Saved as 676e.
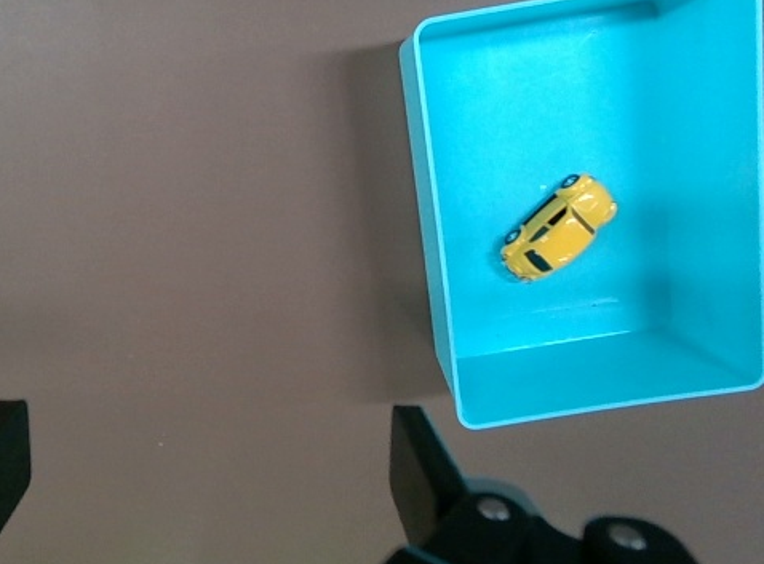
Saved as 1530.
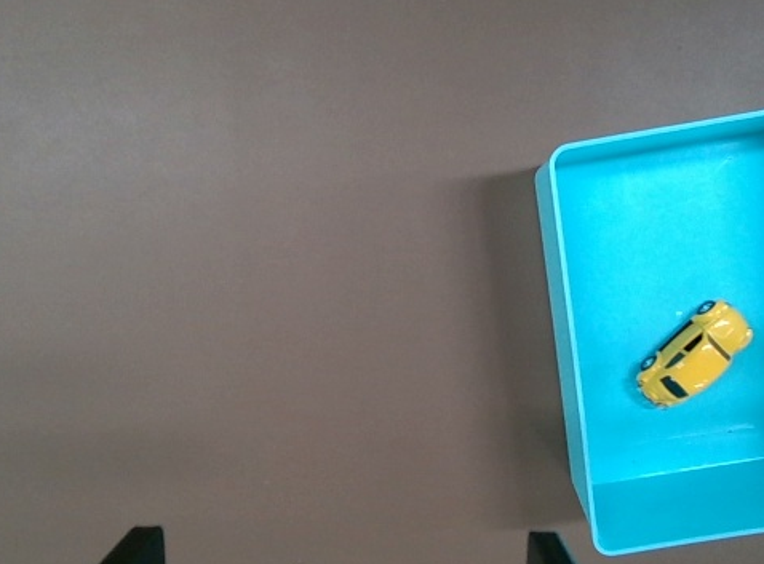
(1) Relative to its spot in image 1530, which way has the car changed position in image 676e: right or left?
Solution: left
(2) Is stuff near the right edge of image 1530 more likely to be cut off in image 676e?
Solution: no
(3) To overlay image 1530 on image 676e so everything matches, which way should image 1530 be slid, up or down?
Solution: up
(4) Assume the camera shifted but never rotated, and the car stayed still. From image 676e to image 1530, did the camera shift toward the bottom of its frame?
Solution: no
